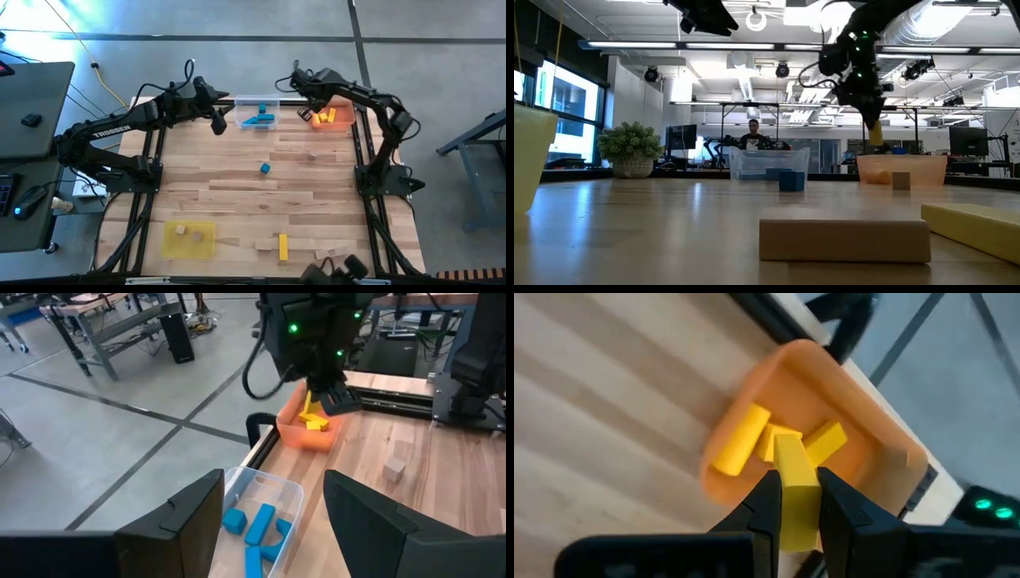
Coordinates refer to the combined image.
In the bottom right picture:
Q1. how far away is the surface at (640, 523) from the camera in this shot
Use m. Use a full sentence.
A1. Seen from the camera, the surface at (640, 523) lies at a depth of 0.224 metres.

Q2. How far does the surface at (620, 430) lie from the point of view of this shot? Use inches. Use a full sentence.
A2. The surface at (620, 430) sits 8.0 inches from the camera.

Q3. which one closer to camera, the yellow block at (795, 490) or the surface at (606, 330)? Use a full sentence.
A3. Out of the yellow block at (795, 490) and the surface at (606, 330), closest to the camera is the yellow block at (795, 490).

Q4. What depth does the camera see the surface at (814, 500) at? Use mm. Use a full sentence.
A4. From the viewpoint of this photo, the surface at (814, 500) is 88 millimetres away.

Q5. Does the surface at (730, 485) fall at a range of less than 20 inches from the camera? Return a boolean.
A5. true

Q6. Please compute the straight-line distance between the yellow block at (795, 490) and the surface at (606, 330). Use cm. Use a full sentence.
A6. Between the yellow block at (795, 490) and the surface at (606, 330), the distance is 19.0 centimetres.

